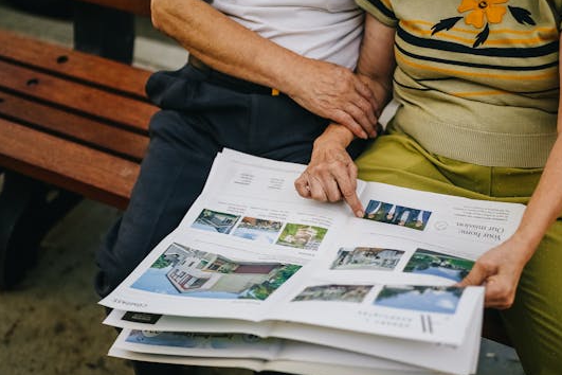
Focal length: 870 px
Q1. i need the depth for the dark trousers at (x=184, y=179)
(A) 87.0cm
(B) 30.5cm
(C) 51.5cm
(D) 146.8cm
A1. (D)

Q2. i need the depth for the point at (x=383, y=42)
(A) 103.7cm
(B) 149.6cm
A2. (B)

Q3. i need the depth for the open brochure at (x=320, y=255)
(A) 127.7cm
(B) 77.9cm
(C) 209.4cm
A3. (A)

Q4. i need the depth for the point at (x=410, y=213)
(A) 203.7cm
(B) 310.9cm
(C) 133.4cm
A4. (C)

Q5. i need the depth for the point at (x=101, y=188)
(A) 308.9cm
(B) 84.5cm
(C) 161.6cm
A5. (C)

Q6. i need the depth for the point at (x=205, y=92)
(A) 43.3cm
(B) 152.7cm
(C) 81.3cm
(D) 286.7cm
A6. (B)

